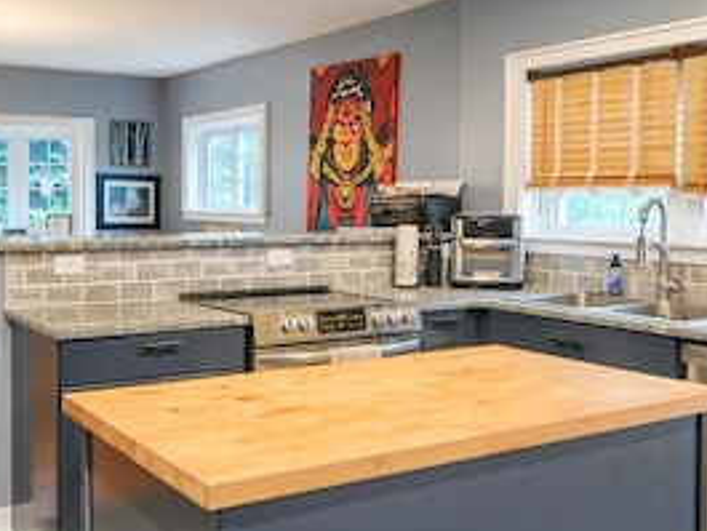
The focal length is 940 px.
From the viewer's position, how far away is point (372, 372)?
217 cm

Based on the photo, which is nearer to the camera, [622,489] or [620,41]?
[622,489]

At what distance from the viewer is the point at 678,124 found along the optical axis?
3.97 meters

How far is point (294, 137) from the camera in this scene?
22.0 feet

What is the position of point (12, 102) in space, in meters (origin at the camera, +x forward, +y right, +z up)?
(7.88, -2.92, 1.39)

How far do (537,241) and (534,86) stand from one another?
2.43ft

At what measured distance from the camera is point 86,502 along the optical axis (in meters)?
1.88

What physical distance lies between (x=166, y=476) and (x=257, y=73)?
19.7 feet

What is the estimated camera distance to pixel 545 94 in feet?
15.0

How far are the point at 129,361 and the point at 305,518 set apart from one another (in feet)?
6.01

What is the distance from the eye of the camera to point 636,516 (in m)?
1.94

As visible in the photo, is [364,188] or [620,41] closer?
[620,41]

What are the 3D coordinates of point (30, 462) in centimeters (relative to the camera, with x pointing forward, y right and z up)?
(337, -119, -72)

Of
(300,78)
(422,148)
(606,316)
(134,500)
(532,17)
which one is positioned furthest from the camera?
(300,78)

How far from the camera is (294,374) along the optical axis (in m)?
2.14

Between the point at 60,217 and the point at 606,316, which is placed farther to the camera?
the point at 60,217

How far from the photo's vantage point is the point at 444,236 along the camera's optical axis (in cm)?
470

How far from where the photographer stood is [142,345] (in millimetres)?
3183

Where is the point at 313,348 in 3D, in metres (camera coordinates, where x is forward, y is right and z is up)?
(3.51, -0.15, -0.31)

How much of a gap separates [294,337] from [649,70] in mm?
1923

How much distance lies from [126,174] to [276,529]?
741 centimetres

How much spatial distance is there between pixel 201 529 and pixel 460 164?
3841 mm

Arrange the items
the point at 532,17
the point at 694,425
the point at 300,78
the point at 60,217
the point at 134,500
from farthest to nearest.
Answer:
1. the point at 60,217
2. the point at 300,78
3. the point at 532,17
4. the point at 694,425
5. the point at 134,500
